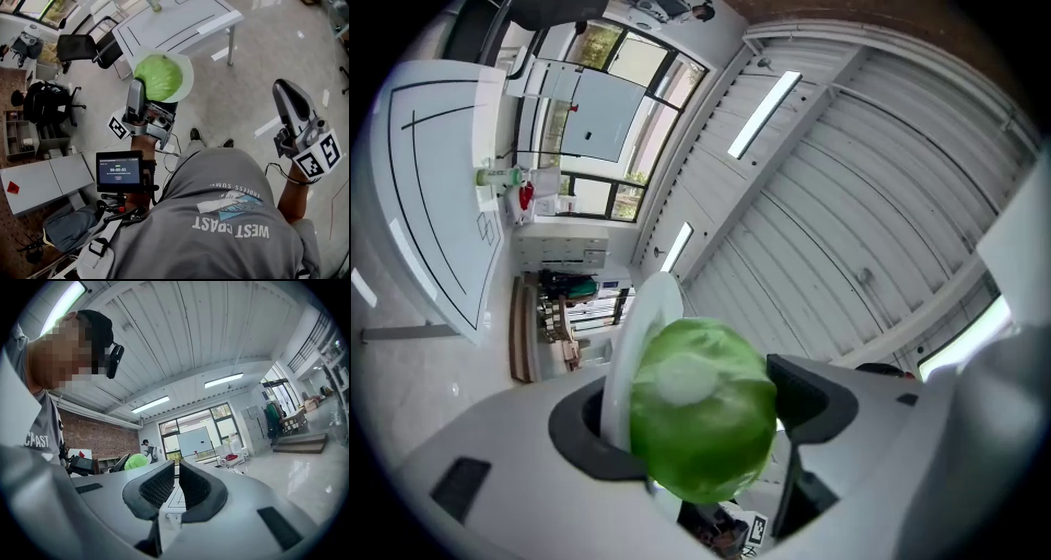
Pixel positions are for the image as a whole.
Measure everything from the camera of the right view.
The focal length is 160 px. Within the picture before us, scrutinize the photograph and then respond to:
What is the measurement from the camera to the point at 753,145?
65.87 inches

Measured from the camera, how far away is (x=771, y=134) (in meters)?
1.47

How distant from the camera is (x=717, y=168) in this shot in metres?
2.15

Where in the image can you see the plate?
[636, 338]

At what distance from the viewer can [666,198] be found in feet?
10.61

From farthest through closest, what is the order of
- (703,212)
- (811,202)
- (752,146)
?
(703,212)
(752,146)
(811,202)

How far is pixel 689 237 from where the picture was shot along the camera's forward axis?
217.3 centimetres

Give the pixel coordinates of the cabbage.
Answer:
[703, 412]

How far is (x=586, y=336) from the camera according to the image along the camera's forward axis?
6.11 m

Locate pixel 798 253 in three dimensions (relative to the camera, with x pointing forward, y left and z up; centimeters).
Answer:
(145.5, -91.1, 24.4)

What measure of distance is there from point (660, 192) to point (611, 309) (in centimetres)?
505.9

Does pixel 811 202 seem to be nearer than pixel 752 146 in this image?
Yes

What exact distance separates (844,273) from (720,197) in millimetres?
1764

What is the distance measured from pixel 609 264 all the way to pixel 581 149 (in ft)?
9.75

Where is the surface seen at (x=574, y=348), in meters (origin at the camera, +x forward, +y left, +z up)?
(5.261, 5.078, -2.727)

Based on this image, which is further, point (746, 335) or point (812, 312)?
point (746, 335)

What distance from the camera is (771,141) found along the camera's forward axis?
4.892ft

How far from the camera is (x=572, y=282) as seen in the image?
10.636 ft

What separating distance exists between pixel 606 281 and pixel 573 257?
5.648ft
